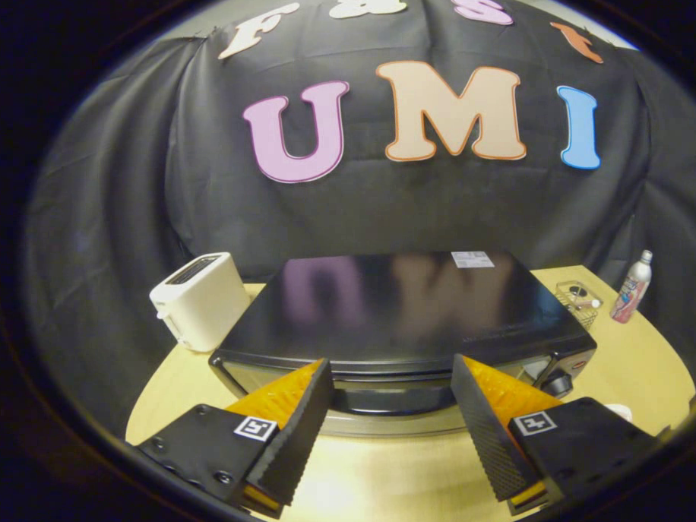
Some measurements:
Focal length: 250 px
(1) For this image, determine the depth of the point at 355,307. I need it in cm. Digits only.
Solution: 22.3
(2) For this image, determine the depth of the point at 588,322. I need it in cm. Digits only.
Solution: 29.6
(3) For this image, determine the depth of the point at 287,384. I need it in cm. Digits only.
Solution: 11.1
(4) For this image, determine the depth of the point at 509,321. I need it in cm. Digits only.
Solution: 16.7
